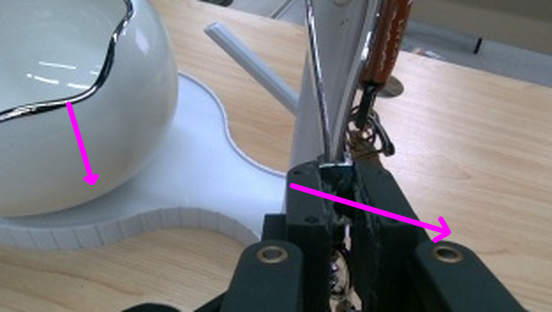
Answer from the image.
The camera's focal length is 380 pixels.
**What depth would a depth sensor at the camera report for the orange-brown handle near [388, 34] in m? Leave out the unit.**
0.12

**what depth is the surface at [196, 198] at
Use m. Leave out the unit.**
0.21

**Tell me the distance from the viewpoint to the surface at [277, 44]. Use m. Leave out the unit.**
0.40

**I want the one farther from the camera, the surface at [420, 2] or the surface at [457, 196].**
surface at [420, 2]

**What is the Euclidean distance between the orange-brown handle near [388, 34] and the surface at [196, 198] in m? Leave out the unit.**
0.14

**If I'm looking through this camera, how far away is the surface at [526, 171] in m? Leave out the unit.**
0.28

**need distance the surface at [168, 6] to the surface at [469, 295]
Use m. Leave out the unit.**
0.45

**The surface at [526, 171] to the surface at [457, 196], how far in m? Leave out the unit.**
0.07

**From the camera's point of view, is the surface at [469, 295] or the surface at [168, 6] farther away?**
surface at [168, 6]

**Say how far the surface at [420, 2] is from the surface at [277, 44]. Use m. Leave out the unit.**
1.20

